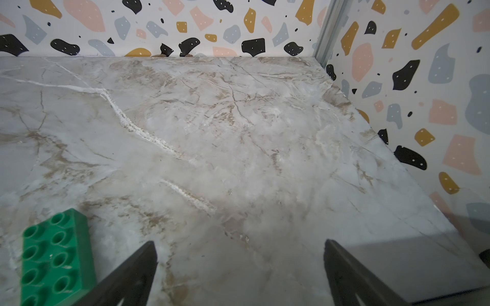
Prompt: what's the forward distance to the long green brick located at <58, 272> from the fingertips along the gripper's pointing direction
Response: 0.007 metres

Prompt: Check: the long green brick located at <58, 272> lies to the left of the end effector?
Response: Yep

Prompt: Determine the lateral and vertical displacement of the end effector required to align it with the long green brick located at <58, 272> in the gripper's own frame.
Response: 0.125 metres to the left; 0.033 metres down

